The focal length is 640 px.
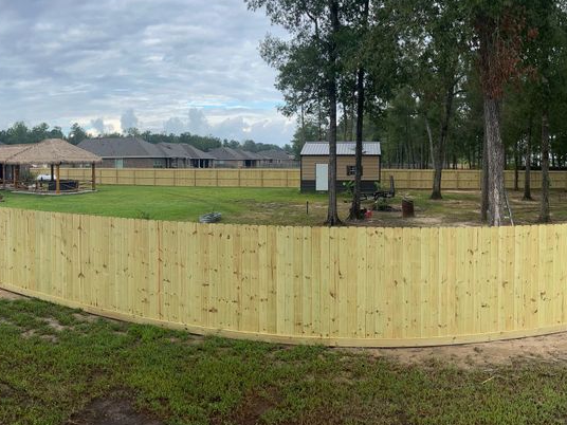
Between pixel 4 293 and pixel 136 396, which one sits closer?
pixel 136 396

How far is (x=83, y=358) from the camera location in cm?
746

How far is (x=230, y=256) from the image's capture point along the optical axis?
835 cm

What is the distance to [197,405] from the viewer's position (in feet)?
19.9

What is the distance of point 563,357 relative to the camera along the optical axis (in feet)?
24.8

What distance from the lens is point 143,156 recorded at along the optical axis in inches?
3085

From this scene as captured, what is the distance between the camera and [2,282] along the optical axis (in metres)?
11.4

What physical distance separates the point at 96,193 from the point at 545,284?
35.7 m

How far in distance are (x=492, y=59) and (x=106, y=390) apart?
12.0 metres

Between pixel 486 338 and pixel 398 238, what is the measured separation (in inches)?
71.4

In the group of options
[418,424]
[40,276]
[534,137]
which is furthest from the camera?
[534,137]

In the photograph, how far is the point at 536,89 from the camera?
22.1 metres

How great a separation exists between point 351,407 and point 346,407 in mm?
50

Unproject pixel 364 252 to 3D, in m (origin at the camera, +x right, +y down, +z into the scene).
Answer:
(1.02, 0.49, 7.94)

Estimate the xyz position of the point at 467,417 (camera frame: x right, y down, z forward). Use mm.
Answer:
(1679, 1865, 5729)

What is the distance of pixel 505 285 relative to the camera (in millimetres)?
8316

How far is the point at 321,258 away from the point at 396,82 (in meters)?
15.7

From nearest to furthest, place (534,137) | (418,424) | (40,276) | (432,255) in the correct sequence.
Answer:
(418,424)
(432,255)
(40,276)
(534,137)

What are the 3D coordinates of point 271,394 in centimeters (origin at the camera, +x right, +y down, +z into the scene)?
(-11, 180, 636)

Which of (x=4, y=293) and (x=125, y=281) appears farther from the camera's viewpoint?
(x=4, y=293)

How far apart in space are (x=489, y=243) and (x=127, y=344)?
4741 millimetres

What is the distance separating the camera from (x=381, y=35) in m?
16.3

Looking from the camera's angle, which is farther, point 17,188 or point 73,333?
point 17,188
